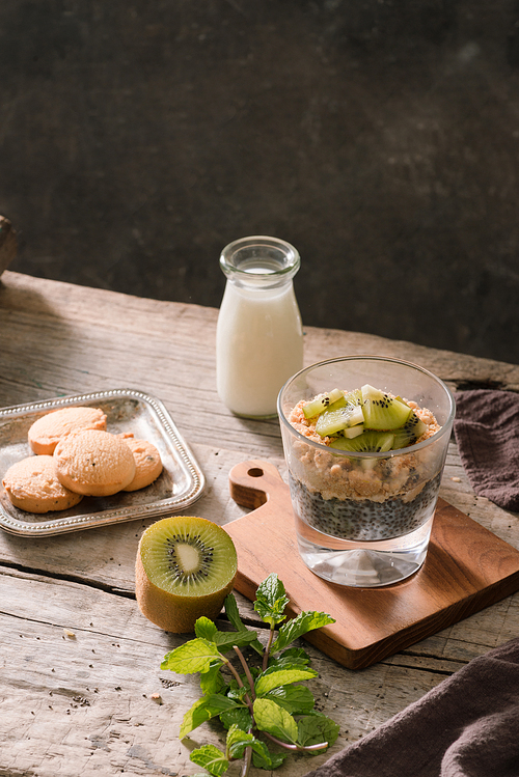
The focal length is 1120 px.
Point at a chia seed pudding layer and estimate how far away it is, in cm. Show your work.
Position in the image: (363, 512)
Endpoints: (295, 510), (432, 512)
Span in the image = √((432 − 295)² + (512 − 510)²) = 137 px
Actual span ≈ 6.7 cm
Depth = focal length × actual span / span in the image = 1120 × 6.7 / 137 = 54.8 cm
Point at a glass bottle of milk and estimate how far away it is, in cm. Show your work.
Position in the image: (257, 325)
Endpoints: (251, 416), (262, 236)
Span in the image = √((262 − 251)² + (416 − 236)²) = 180 px
Actual span ≈ 11.4 cm
Depth = focal length × actual span / span in the image = 1120 × 11.4 / 180 = 70.9 cm
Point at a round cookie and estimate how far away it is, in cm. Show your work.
Position in the image: (93, 463)
Endpoints: (54, 455), (134, 470)
Span in the image = √((134 − 54)² + (470 − 455)²) = 81 px
Actual span ≈ 4.5 cm
Depth = focal length × actual span / span in the image = 1120 × 4.5 / 81 = 62.2 cm
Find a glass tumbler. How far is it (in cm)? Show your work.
Position in the image: (365, 487)
Endpoints: (359, 586), (370, 356)
Span in the image = √((370 − 359)² + (586 − 356)²) = 230 px
Actual span ≈ 11.5 cm
Depth = focal length × actual span / span in the image = 1120 × 11.5 / 230 = 56.0 cm
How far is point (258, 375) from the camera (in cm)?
71.8
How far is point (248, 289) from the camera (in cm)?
69.7
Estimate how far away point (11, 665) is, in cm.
54.3
